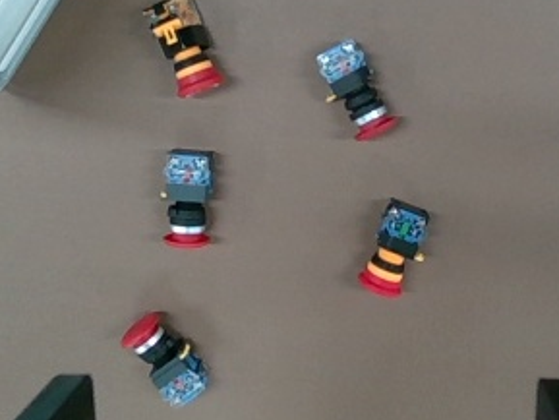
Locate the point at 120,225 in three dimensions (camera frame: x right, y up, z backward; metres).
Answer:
(-0.132, -0.012, -0.657)

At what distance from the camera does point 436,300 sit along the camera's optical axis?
64.9 cm

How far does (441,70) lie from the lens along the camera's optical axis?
59.8 cm

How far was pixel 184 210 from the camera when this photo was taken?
0.622 meters

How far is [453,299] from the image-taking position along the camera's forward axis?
2.122ft

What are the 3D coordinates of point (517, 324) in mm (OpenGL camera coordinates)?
(208, -100, -647)

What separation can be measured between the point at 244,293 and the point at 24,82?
25.4cm

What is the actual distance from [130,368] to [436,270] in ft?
0.923

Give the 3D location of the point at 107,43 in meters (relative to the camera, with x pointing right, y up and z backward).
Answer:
(-0.139, 0.136, -0.618)

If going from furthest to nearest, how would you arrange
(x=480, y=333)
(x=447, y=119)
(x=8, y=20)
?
(x=480, y=333)
(x=447, y=119)
(x=8, y=20)

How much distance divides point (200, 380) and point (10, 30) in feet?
1.057

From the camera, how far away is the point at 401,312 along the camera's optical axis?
654 mm

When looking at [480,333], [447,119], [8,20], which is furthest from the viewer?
[480,333]

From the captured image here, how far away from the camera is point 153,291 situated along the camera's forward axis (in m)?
0.670

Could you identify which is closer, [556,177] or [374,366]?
[556,177]

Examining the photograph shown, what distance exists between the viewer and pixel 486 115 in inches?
23.77

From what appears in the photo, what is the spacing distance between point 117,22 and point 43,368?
31.1cm

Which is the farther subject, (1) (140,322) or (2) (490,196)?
(1) (140,322)

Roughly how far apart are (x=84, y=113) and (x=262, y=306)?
0.221 metres

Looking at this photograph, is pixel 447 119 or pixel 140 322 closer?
pixel 447 119

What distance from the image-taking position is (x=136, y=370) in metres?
0.690

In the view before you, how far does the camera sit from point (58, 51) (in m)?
0.624

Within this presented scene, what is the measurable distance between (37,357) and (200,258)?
0.561 feet
